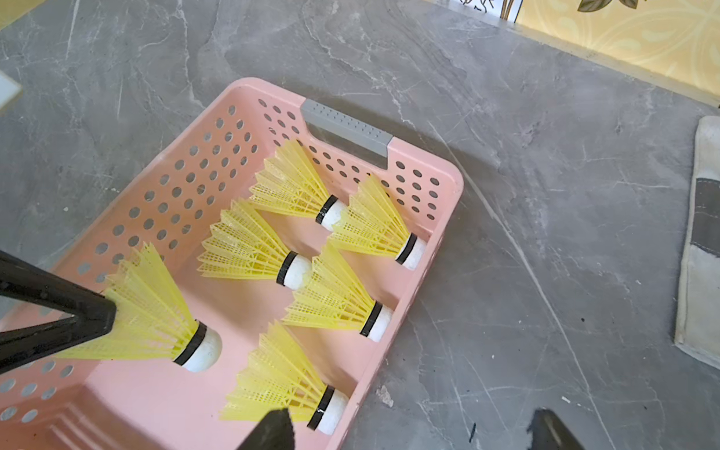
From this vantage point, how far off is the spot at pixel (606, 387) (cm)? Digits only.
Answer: 27.9
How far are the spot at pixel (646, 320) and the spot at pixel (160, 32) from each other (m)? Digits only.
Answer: 0.601
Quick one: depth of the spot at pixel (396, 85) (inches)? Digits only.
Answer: 17.1
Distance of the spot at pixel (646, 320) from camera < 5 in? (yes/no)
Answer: no
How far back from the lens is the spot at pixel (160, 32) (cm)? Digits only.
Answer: 50.9
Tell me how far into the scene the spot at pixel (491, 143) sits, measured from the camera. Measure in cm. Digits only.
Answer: 38.7
